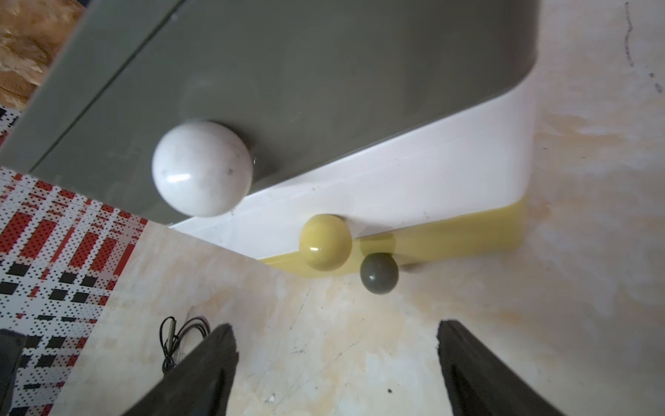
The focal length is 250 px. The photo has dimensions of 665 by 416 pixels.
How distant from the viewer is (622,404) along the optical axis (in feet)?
0.422

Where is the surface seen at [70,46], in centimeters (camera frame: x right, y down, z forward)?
(-6.7, -3.9, 6.4)

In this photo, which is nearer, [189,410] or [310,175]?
[189,410]

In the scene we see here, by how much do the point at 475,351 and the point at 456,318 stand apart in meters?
0.115

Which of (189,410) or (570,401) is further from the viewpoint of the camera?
(570,401)

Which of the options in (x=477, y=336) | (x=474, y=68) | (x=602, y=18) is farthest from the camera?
(x=602, y=18)

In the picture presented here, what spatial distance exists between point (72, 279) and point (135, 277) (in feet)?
0.478

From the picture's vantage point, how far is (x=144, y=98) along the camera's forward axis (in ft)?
0.250

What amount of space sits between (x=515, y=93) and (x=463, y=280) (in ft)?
0.492

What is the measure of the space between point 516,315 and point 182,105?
8.28 inches

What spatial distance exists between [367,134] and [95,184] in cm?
13.0

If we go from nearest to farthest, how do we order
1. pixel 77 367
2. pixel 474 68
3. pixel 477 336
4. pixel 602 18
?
pixel 474 68
pixel 477 336
pixel 602 18
pixel 77 367

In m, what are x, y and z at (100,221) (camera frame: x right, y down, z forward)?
(-0.504, 0.026, 0.549)

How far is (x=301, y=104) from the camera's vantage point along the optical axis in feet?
0.245

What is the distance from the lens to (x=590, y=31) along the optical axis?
0.663ft

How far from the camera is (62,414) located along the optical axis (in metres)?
0.444

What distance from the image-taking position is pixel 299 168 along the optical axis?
100 mm

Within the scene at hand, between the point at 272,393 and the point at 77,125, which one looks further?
the point at 272,393

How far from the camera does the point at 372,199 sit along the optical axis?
0.391ft

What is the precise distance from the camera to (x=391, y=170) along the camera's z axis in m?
0.099

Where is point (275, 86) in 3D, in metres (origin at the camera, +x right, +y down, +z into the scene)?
(-0.016, -0.032, 0.070)

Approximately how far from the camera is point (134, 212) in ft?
0.472

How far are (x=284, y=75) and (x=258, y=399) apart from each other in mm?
277
